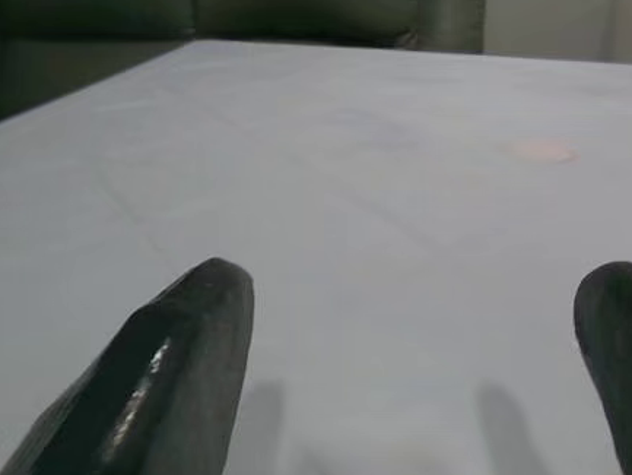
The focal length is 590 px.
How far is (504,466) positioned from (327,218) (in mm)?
166

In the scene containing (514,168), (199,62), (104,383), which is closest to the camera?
(104,383)

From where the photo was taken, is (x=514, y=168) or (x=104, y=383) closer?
(x=104, y=383)

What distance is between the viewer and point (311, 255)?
0.260 metres

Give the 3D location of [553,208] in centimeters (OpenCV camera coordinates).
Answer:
(12.7, -1.5, 30.8)

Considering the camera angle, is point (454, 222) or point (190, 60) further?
point (190, 60)

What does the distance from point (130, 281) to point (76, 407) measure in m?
0.184

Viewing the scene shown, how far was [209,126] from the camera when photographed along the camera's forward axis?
0.448 meters

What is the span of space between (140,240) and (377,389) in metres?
0.141

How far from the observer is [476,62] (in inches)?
27.78

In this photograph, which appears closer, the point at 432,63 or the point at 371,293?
the point at 371,293

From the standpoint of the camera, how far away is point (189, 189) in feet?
1.092

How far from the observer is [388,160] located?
1.244 feet

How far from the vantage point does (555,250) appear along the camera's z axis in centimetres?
26.3

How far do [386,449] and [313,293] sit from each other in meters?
0.084

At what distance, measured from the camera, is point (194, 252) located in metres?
0.263

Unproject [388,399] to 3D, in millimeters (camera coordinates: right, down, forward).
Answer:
(22, 49, 176)

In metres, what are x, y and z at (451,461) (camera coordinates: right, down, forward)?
(0.036, 0.059, 0.154)

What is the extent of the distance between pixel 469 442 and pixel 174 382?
117 millimetres

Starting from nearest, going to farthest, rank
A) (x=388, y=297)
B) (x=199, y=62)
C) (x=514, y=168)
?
(x=388, y=297) → (x=514, y=168) → (x=199, y=62)

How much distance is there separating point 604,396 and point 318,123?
0.383m

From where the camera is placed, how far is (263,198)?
0.320 meters

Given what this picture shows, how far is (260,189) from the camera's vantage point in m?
0.331
